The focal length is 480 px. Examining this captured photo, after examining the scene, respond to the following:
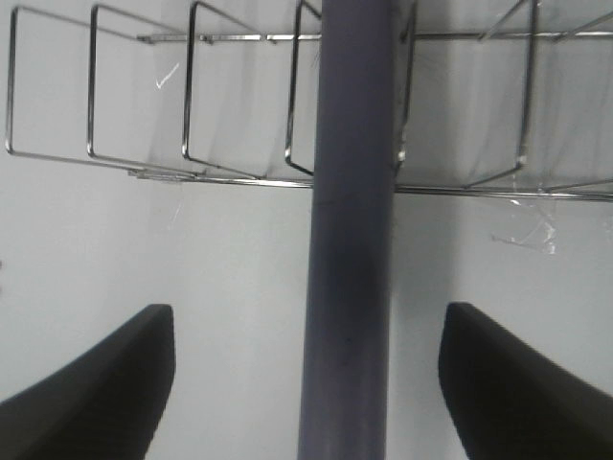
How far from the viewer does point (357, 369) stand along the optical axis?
0.522 feet

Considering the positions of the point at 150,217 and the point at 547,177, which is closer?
the point at 547,177

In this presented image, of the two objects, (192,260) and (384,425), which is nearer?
(384,425)

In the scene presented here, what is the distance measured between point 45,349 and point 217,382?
11.3cm

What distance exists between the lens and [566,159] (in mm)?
248

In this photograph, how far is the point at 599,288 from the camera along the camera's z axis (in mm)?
248

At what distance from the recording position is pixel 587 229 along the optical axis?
0.248 m

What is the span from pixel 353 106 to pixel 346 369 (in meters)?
0.090

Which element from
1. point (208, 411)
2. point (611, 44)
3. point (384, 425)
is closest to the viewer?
point (384, 425)

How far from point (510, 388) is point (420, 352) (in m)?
0.185

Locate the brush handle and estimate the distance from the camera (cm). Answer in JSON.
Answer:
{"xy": [352, 240], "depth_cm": 16.6}

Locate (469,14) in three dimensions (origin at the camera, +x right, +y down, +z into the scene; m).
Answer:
(0.085, -0.104, 0.252)

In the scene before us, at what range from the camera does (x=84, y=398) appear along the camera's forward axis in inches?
2.98

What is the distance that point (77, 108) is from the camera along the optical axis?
291 mm

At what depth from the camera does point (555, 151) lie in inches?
9.78

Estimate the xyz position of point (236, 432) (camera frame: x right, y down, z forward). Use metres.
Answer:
(-0.042, 0.129, 0.285)

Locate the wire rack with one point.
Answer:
(239,172)

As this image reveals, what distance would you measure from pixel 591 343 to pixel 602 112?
0.388 feet

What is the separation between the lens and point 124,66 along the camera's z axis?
0.285 metres
